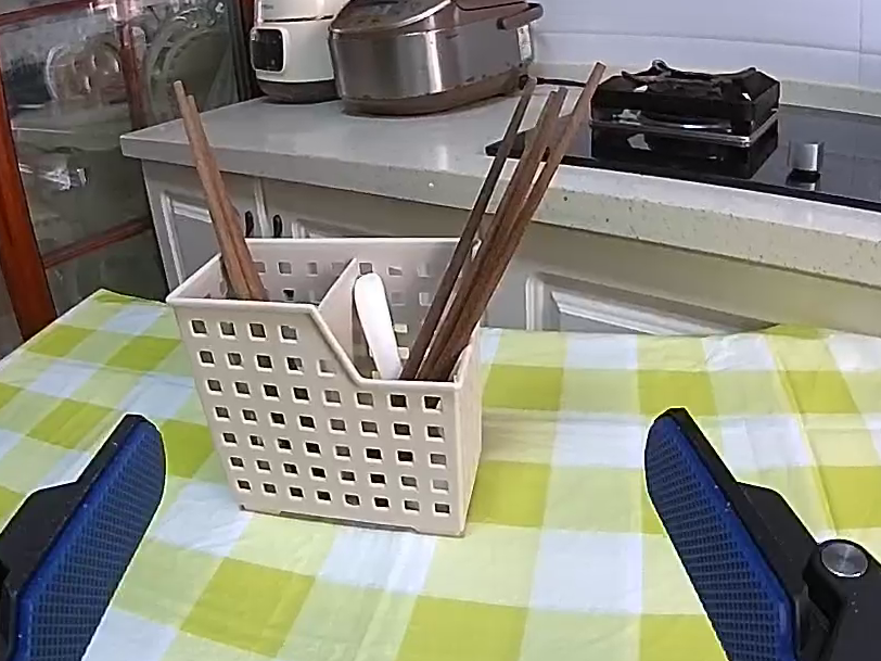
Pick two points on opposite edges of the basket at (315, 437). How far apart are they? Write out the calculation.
Real span ≈ 16.1 cm
Edge pixels: (323, 239), (323, 518)
Span in pixels = 518 − 239 = 279 px
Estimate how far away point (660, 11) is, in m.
1.049
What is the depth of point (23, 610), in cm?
6.8
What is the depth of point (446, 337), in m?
0.343
